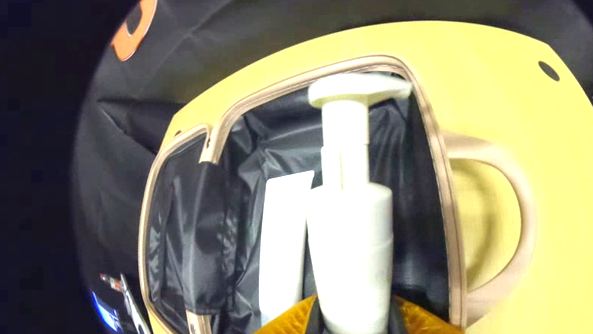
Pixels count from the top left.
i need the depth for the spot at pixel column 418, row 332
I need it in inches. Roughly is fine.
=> 3 inches
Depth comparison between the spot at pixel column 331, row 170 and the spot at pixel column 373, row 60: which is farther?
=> the spot at pixel column 373, row 60
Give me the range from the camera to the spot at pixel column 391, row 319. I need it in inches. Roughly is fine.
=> 4 inches
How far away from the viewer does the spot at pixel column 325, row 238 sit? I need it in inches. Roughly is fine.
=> 4 inches
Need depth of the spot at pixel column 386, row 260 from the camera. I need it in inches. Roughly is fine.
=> 4 inches
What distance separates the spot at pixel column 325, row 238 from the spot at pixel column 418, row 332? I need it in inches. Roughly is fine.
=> 3 inches
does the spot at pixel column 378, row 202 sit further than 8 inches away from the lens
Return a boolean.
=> false
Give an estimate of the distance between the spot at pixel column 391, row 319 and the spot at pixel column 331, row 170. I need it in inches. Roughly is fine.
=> 4 inches
